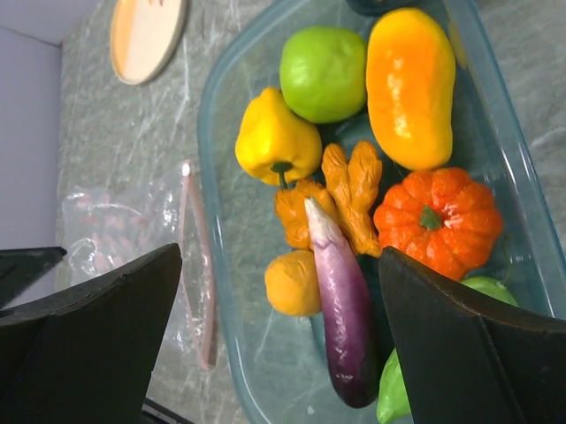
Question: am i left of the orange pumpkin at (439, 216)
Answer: yes

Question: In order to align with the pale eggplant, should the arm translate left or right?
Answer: right

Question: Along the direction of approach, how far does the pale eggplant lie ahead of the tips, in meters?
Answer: approximately 0.020 m

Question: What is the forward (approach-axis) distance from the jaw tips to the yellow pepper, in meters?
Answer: approximately 0.148 m

